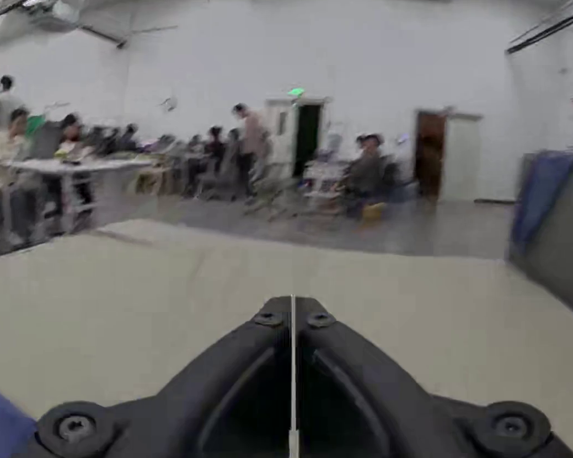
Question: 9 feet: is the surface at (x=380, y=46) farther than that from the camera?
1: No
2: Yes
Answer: 2

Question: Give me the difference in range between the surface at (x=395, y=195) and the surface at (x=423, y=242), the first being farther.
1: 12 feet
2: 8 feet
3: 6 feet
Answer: 2

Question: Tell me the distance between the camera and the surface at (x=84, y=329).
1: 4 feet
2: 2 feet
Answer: 2

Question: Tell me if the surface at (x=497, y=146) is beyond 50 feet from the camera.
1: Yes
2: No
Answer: 2

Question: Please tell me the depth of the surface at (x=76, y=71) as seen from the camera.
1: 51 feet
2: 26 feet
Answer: 2

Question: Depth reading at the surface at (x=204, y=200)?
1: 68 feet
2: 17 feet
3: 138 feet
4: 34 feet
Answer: 2

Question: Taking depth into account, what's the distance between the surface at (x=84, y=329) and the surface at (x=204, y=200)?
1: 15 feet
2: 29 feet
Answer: 1

